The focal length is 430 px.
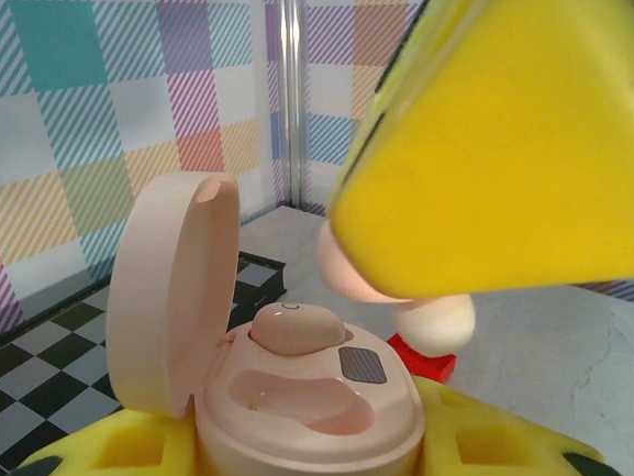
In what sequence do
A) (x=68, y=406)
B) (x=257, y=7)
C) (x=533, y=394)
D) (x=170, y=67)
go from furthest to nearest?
(x=257, y=7) → (x=170, y=67) → (x=533, y=394) → (x=68, y=406)

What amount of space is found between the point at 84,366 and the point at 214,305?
36.9 centimetres

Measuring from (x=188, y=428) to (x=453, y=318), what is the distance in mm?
55

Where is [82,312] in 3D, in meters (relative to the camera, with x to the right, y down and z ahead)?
(-0.253, 0.081, 0.456)

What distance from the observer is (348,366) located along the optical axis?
0.255 ft

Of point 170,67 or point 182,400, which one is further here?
point 170,67

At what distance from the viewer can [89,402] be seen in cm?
34.6

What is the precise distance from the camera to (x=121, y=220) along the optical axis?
58.3cm

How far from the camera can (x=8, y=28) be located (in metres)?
0.430

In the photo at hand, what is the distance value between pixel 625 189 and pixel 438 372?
0.402 meters

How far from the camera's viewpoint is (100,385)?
1.191ft

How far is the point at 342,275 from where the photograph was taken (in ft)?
0.257

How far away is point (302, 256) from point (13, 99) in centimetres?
40.2

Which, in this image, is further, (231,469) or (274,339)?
(274,339)

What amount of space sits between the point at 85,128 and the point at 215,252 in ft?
1.699

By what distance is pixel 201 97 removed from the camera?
0.653 metres

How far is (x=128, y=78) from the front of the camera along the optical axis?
0.547 m

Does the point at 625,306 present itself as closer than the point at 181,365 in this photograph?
No

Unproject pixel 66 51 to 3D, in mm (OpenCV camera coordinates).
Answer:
(-282, -210, 479)

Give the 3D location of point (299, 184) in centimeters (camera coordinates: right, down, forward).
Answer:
(-3.5, -10.7, 86.4)

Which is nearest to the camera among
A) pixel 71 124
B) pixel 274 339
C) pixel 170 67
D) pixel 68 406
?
pixel 274 339

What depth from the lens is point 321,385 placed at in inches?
2.80

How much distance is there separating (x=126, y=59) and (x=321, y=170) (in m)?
0.404
